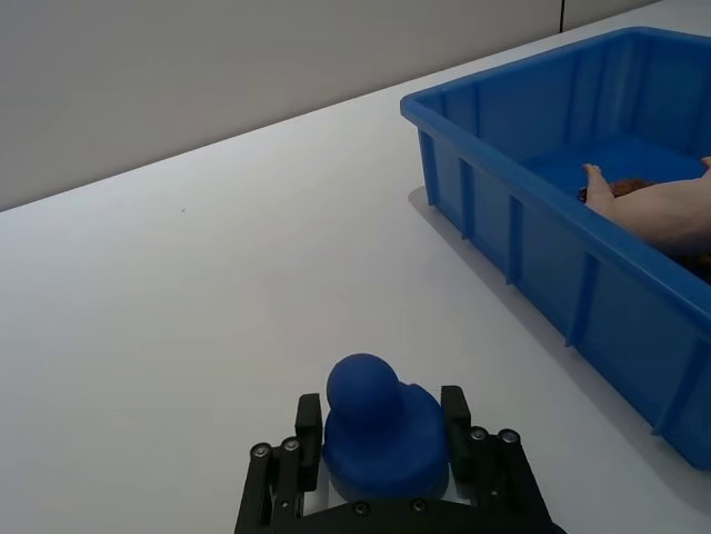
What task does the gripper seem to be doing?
It seems to be picking up or moving a small rounded toy, perhaps to or from the nearby bin.
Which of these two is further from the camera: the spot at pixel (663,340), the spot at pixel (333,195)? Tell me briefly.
It's the spot at pixel (333,195).
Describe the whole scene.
A black gripper holds a rounded blue object that looks like a toy duck above a white surface. To the right is an open blue bin with a pale pinkish toy and some brownish items inside. A plain, light-coloured wall or panel runs along the back.
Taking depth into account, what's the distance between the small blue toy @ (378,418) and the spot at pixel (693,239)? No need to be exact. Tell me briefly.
Close to 6 inches.
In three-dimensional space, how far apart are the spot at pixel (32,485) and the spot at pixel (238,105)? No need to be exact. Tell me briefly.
Roughly 15 inches in a straight line.
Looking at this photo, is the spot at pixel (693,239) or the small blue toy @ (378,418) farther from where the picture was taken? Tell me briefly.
Looks like the spot at pixel (693,239).
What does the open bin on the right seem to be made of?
Molded plastic
